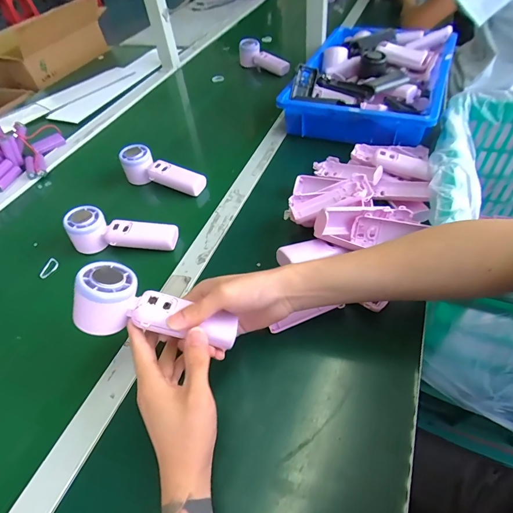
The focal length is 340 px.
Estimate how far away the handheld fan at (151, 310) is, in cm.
35.7
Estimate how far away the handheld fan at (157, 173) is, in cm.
62.6
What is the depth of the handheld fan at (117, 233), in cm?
53.0
